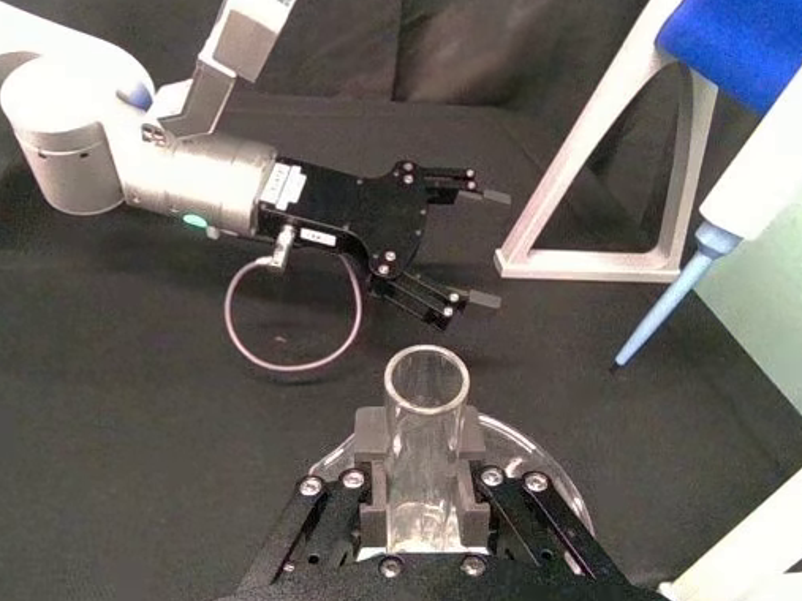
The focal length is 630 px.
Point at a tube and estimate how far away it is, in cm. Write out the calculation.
Location: (424, 377)
Edges: (388, 449), (457, 449)
Apparent size = 457 - 388 = 69 px
True size: about 1.6 cm
Distance = focal length * true size / apparent size = 630 * 1.6 / 69 = 14.6 cm
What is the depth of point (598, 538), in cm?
34.9
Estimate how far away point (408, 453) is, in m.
0.141
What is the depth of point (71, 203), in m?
0.379
